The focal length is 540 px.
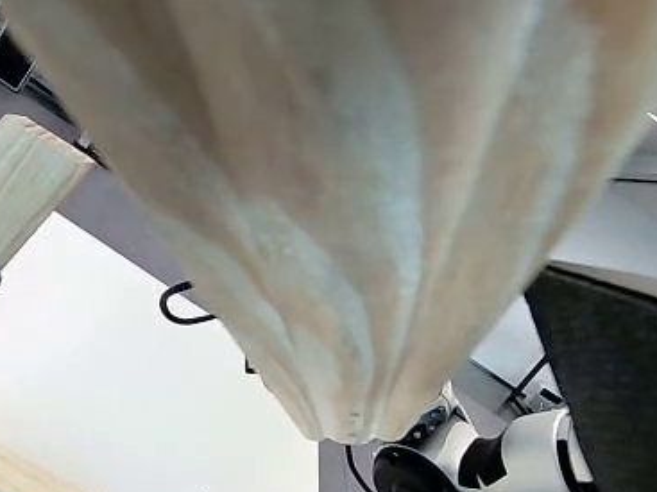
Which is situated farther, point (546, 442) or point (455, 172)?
point (546, 442)

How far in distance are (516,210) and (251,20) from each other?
0.043m

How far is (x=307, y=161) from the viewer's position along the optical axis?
0.066 meters

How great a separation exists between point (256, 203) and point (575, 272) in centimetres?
3.7

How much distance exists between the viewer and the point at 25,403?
0.414m

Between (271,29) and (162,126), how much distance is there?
0.070 ft

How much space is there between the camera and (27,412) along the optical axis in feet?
1.327

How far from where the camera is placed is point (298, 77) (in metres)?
0.069

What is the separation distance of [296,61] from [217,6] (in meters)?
0.016

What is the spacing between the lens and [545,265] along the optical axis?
0.235ft

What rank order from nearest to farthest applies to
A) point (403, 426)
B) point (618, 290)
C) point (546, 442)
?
1. point (618, 290)
2. point (403, 426)
3. point (546, 442)

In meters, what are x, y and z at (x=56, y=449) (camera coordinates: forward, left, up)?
(0.395, 0.208, -0.157)

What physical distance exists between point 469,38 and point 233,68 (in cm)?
3.5

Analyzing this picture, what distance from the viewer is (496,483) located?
376 millimetres

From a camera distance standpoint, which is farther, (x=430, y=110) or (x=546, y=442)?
(x=546, y=442)

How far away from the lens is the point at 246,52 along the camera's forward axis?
0.222 feet

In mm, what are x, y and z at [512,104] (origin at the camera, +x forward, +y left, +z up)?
(80, -25, 20)

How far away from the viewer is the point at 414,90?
0.074 metres

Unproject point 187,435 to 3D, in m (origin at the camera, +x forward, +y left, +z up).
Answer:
(0.521, 0.139, -0.187)

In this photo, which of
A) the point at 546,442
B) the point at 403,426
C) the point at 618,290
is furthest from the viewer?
the point at 546,442

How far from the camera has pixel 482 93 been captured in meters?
0.078

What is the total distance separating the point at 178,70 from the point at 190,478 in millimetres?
477

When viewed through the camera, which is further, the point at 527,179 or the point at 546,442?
the point at 546,442
